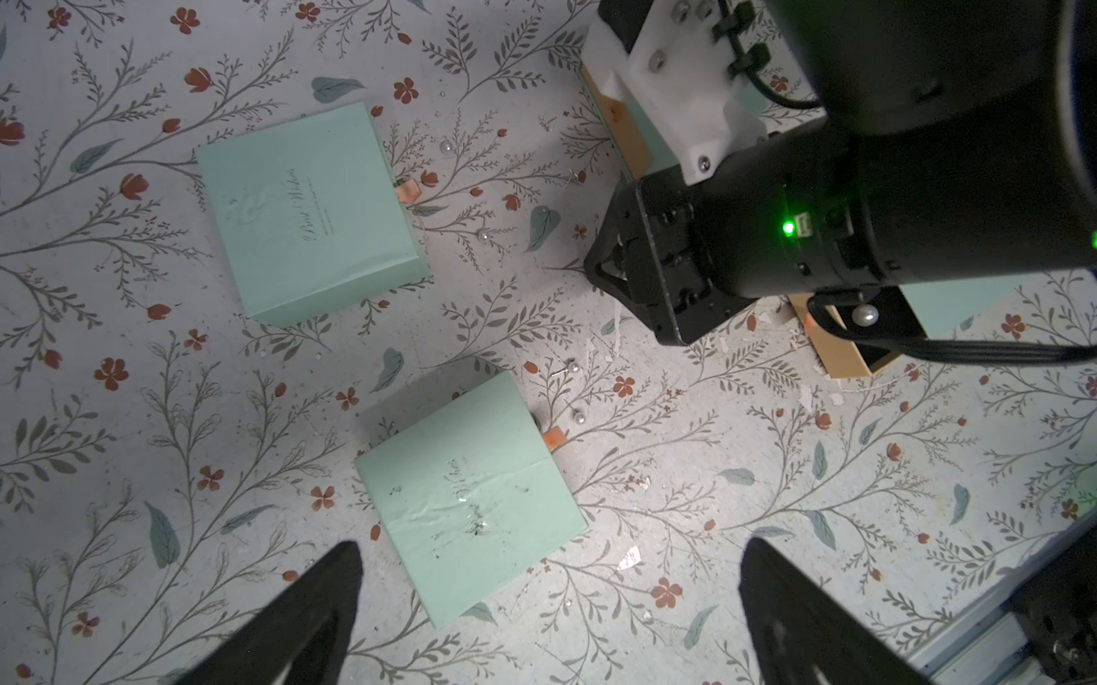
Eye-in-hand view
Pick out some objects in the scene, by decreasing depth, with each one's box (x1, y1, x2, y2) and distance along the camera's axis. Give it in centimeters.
- open cardboard box: [789, 288, 926, 378], 25.4 cm
- mint green box: [196, 103, 430, 327], 20.6 cm
- mint green box: [355, 372, 587, 628], 20.0 cm

